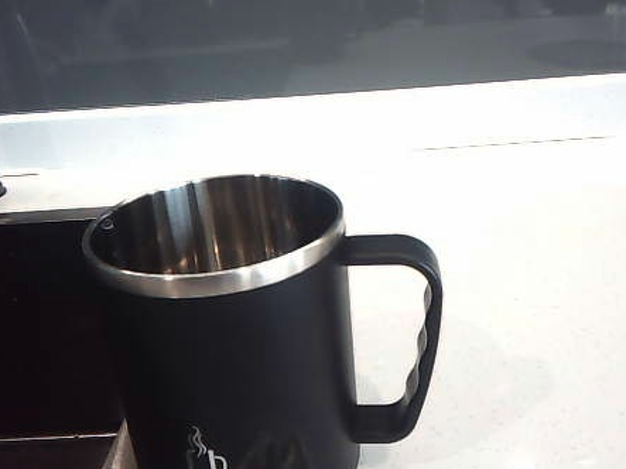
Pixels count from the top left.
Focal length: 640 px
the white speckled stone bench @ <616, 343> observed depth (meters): 0.317
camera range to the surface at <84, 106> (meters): 0.619
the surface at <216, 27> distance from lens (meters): 0.584
